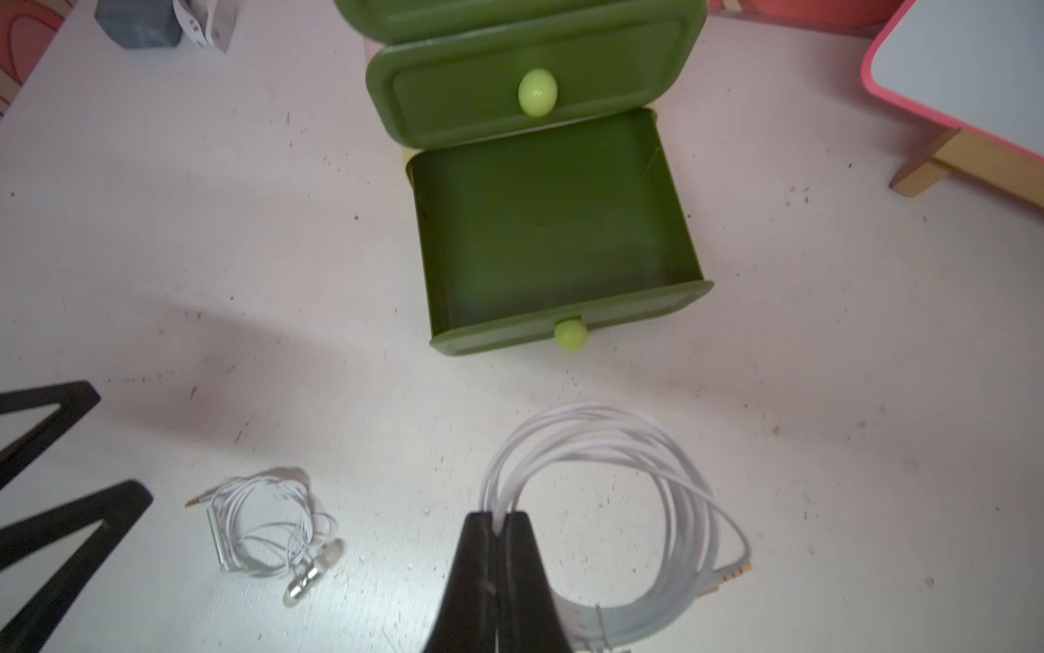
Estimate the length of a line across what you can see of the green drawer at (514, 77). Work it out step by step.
True size ≈ 20.1 cm
Opposite edges: (376, 105), (693, 42)
Size in the image = sqrt((693 - 376)^2 + (105 - 42)^2) = 323 px
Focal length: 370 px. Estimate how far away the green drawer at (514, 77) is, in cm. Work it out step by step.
Distance from the camera = focal length * true size / size in the image = 370 * 20.1 / 323 = 23.0 cm
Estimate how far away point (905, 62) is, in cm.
27.8
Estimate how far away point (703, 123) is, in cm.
35.3
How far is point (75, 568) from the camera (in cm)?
15.4
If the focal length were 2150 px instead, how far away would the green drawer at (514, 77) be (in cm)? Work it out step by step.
Distance from the camera = focal length * true size / size in the image = 2150 * 20.1 / 323 = 133.8 cm
